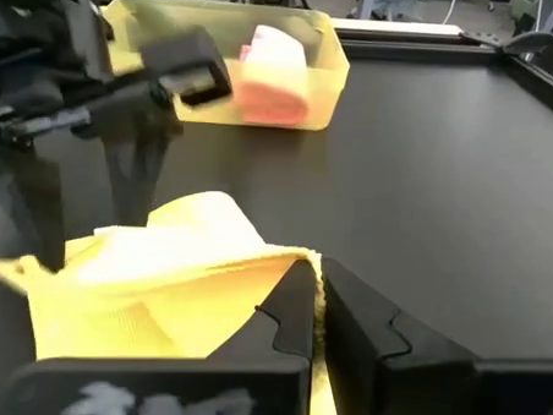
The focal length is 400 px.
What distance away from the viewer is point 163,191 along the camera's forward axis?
1.036 ft

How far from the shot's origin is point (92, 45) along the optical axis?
21.5 centimetres

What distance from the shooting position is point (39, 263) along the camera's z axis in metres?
0.210

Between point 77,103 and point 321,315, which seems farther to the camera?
point 77,103

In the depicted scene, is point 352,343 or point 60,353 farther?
point 60,353

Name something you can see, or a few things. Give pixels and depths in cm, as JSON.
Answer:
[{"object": "tray", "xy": [329, 76], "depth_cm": 36.7}]

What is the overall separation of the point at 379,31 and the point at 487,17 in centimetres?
334.2

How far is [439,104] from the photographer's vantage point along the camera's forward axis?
1.585ft

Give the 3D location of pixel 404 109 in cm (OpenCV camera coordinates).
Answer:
(14.9, -11.4, 46.3)

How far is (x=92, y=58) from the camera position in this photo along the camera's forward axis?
212mm

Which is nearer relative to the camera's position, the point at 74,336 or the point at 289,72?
the point at 74,336

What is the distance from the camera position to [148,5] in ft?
1.553

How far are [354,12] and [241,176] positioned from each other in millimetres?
2862

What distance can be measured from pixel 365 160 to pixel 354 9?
2876mm

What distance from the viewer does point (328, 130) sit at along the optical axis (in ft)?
1.346

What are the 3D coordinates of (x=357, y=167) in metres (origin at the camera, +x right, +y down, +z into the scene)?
(0.075, -0.037, 0.367)

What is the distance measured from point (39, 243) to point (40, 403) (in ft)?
0.665

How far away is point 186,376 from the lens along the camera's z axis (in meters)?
0.035
